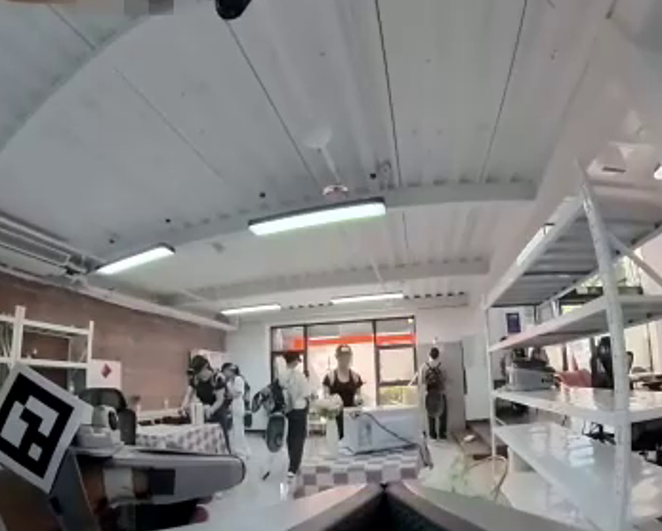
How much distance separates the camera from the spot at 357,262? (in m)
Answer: about 4.17 metres
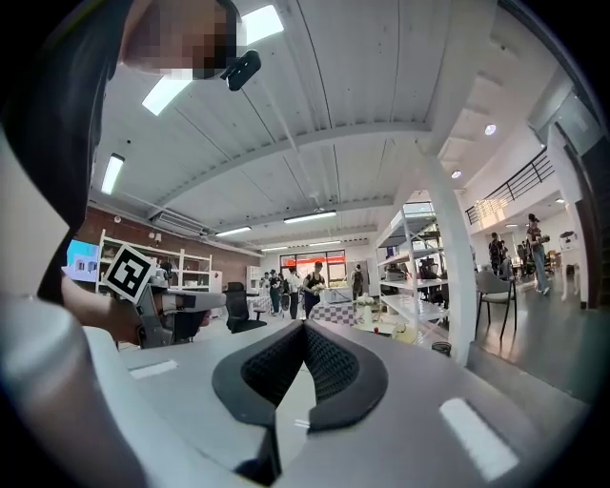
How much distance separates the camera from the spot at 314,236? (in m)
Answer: about 4.91 metres
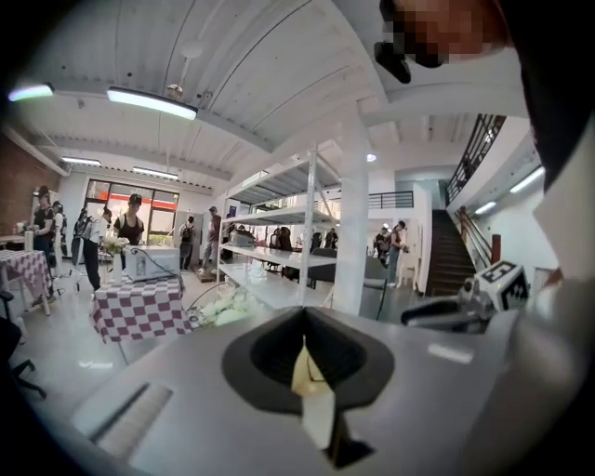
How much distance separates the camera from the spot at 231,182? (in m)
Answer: about 3.33 metres
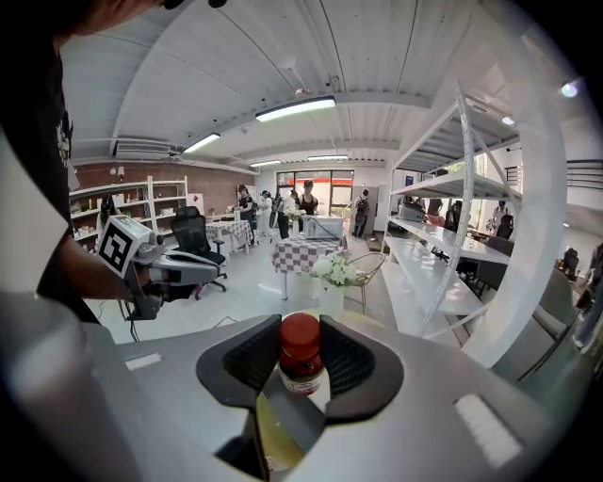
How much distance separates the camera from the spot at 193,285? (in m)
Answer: about 0.21 metres
